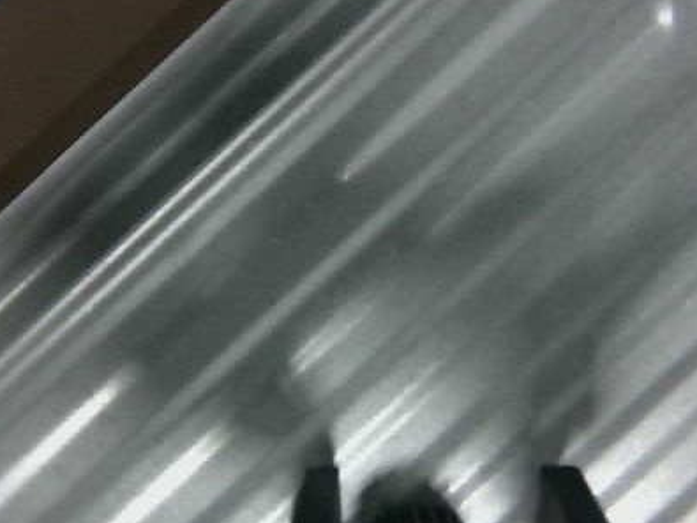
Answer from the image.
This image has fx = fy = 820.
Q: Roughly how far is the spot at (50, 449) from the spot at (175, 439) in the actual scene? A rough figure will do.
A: 1 inch
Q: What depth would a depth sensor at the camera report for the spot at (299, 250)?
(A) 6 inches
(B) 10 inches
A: A
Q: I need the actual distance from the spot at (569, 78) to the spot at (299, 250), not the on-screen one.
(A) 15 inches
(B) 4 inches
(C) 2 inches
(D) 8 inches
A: C
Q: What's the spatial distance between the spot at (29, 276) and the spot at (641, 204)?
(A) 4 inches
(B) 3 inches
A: A
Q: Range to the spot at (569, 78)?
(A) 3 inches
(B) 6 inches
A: B
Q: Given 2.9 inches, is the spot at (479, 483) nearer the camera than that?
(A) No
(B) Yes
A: A
